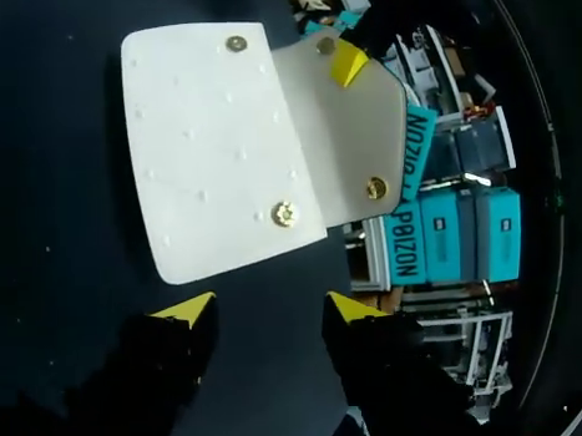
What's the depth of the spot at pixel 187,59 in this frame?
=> 16.9 cm
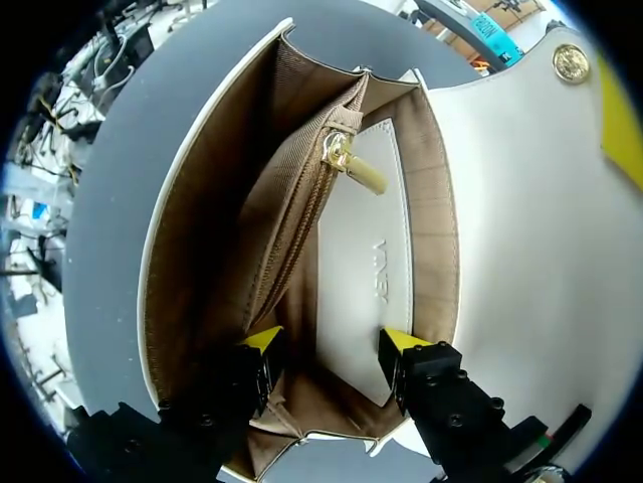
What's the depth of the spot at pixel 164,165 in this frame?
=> 13.2 cm
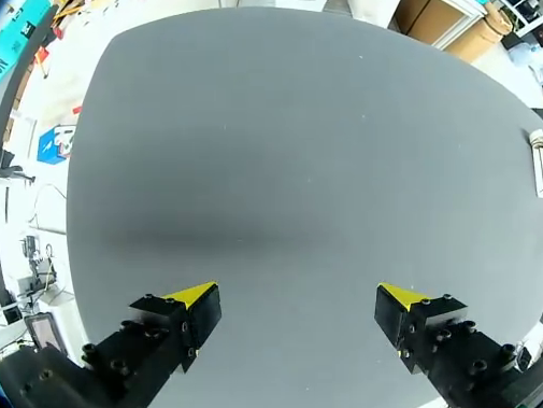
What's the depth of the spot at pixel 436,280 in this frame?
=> 24.2 cm
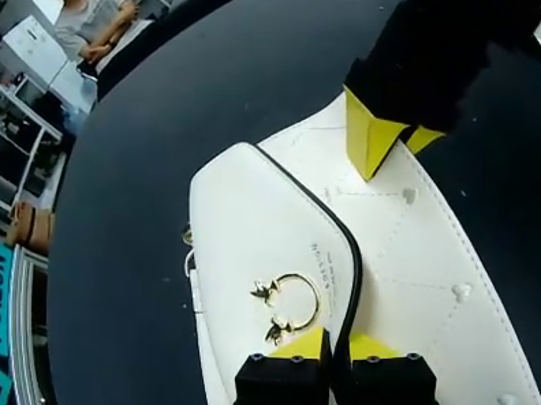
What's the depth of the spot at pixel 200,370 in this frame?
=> 17.2 cm
